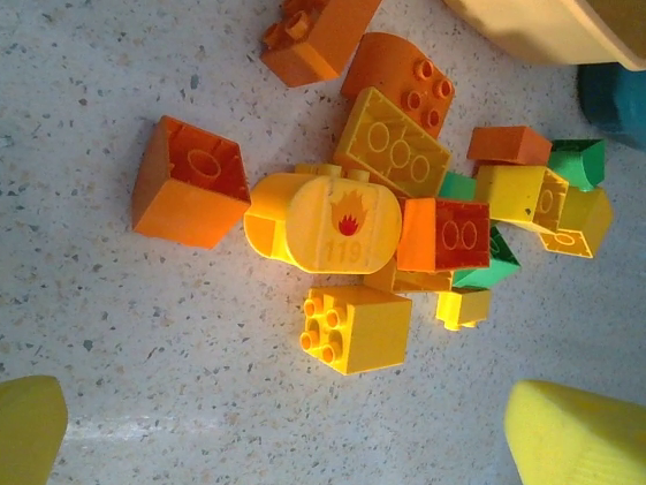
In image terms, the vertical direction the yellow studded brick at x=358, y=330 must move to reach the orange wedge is up.
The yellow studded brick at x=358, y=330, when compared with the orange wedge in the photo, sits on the right.
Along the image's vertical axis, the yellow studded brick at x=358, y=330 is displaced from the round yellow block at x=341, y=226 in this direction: down.
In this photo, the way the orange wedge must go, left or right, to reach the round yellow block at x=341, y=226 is right.
